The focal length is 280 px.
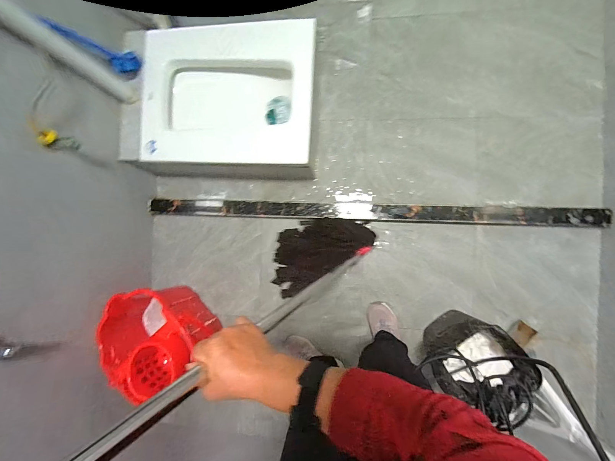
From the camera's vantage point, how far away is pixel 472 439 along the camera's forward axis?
205 millimetres

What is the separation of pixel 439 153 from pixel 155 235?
46.33 inches

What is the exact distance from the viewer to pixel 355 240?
1.055 metres

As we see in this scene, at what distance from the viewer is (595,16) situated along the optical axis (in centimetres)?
104.5

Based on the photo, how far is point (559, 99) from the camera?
1.035 metres

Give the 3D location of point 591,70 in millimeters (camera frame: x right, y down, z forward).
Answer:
(1042, -589, 1025)

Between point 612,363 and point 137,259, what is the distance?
1.695m

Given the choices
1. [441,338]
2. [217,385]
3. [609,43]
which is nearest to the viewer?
[217,385]

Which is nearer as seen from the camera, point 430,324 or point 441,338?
point 441,338

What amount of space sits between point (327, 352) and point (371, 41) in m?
1.239

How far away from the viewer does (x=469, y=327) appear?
794mm

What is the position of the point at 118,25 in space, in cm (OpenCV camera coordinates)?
(-65.4, -71.2, 96.7)

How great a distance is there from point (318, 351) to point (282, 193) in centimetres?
62.8

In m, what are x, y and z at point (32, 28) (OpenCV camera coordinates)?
(-0.683, -0.503, 0.693)

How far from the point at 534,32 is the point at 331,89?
0.797 meters

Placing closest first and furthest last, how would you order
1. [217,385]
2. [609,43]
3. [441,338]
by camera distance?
[217,385] → [441,338] → [609,43]

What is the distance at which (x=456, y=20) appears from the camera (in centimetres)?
105.8

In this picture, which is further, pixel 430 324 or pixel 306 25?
pixel 430 324

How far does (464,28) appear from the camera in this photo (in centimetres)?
106.0

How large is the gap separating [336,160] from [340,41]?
486 millimetres

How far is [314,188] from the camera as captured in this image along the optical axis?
1.117 meters

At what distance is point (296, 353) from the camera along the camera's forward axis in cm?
106.7

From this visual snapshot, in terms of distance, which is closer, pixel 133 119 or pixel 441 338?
pixel 441 338
